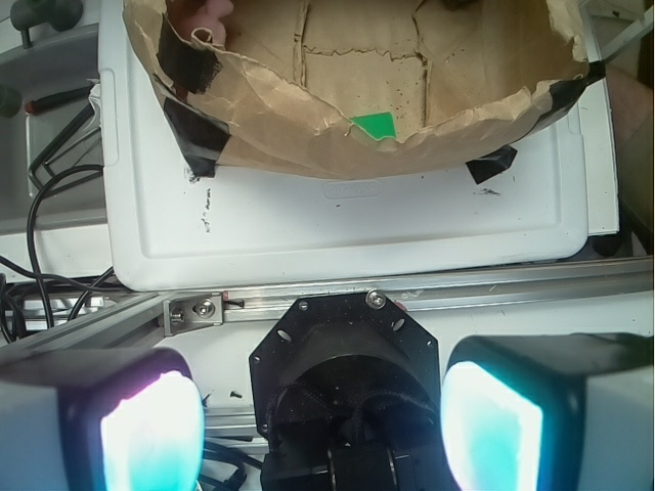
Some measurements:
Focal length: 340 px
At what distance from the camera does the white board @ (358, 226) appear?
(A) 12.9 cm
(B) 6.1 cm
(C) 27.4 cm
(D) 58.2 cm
C

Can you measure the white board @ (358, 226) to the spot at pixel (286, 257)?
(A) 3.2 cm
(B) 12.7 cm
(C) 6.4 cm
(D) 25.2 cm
C

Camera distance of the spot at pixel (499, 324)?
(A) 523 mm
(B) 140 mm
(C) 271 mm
C

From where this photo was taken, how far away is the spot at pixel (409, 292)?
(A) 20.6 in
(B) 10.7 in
B

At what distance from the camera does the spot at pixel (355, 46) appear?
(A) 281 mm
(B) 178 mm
A

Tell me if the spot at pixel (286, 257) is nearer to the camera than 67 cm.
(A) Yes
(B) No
A

